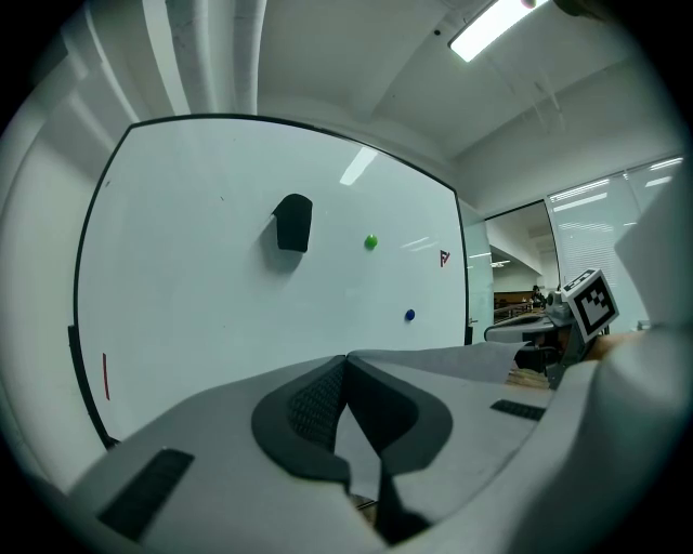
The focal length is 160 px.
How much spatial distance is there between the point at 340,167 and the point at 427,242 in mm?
332

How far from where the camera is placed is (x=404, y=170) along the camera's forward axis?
1.529 ft

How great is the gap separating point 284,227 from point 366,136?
76.07 inches

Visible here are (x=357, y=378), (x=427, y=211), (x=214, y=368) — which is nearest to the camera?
(x=357, y=378)

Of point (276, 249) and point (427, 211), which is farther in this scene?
point (427, 211)

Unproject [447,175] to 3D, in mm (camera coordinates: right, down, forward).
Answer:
(1536, -1552, 2028)

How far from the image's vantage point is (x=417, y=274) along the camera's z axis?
442 millimetres

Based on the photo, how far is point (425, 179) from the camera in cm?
50.7

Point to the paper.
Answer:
[466, 364]

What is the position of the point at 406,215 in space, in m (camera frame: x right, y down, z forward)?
(0.173, -0.179, 0.444)

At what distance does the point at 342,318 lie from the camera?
343mm

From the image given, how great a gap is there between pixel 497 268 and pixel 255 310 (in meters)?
3.625

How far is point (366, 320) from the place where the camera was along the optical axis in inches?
14.37

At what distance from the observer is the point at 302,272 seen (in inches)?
12.50

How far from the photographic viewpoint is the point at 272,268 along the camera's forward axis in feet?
0.968

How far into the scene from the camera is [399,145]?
166.2cm

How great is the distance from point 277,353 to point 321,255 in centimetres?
21.4
